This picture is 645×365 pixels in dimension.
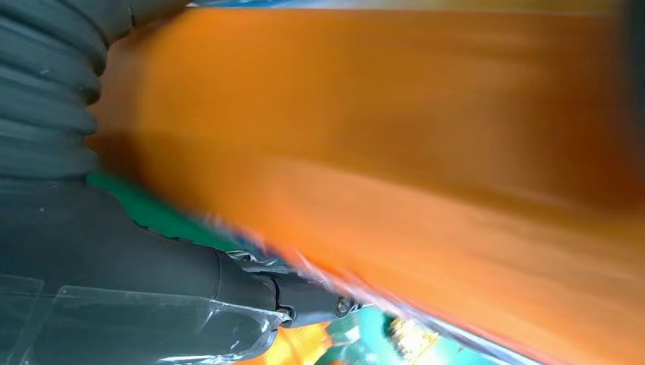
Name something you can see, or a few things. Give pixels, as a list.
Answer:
- held bottle [396, 137]

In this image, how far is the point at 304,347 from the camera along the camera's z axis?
232mm
